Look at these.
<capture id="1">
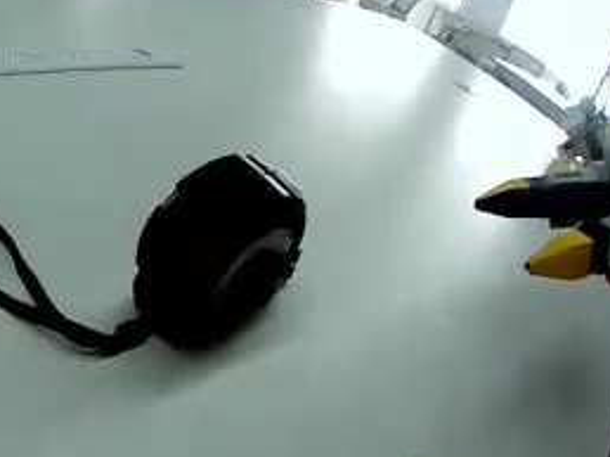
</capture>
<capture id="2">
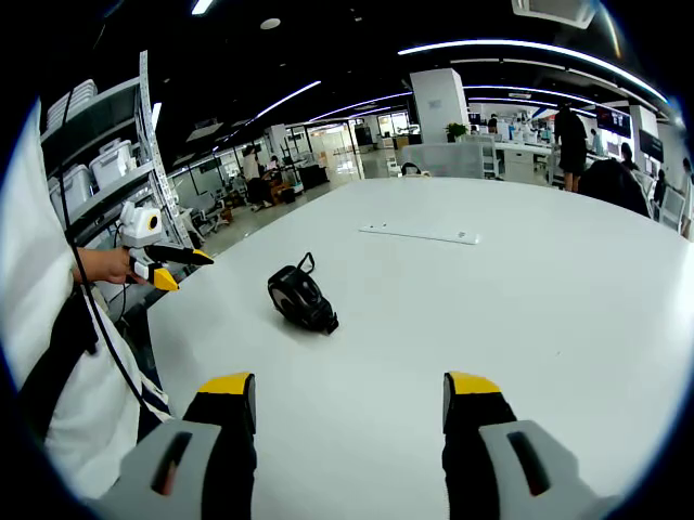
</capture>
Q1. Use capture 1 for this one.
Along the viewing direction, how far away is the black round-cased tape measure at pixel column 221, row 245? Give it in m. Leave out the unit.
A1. 0.219

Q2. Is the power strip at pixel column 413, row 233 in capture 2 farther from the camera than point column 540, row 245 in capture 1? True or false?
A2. False

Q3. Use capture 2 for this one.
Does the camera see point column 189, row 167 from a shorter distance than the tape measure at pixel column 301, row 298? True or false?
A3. False

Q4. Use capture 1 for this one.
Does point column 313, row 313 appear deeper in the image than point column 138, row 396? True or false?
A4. True

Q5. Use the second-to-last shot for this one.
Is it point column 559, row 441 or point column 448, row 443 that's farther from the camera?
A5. point column 559, row 441

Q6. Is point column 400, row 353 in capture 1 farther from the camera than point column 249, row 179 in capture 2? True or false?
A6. False

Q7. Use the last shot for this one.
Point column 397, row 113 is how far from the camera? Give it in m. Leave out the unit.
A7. 4.671

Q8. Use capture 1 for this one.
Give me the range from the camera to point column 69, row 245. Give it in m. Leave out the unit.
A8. 0.258

